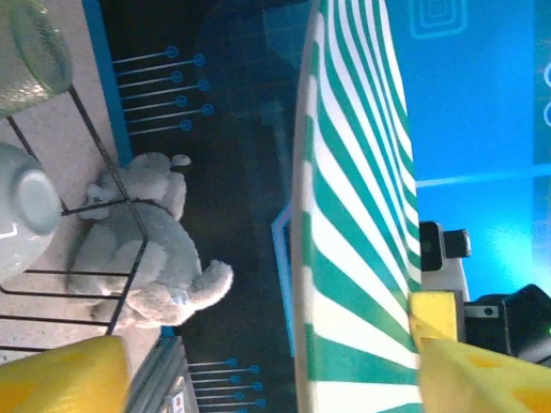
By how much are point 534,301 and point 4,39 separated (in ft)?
1.393

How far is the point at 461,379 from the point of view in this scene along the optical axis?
7.4 cm

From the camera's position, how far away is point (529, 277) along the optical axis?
0.658m

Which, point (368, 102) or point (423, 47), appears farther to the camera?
point (423, 47)

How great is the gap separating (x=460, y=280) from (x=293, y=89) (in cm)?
39.0

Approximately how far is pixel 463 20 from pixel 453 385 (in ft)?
2.013

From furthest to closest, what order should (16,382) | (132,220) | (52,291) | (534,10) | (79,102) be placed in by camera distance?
(534,10) > (132,220) > (52,291) > (79,102) > (16,382)

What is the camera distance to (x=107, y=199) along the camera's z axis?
51.2 cm

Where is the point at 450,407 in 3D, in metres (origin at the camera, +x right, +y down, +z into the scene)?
(0.033, 0.038, 0.078)

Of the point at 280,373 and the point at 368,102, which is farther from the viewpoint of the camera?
the point at 280,373

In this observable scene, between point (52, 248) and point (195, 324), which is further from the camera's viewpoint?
point (195, 324)

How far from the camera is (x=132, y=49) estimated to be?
625 mm

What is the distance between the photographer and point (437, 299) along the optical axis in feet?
0.863

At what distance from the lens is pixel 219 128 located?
2.109 feet

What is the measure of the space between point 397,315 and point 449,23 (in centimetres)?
50.9

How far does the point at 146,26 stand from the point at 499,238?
626mm

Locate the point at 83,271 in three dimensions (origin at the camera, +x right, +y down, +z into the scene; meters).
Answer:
(-0.210, 0.071, 0.449)

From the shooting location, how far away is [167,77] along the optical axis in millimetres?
630

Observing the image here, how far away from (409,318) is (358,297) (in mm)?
139

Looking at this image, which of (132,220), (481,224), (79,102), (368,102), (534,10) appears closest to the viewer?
(368,102)

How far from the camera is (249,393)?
76.7cm

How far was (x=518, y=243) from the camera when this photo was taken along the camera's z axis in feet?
2.118

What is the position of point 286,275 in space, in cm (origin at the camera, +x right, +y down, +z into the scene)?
(1.7, 11.5, 69.7)
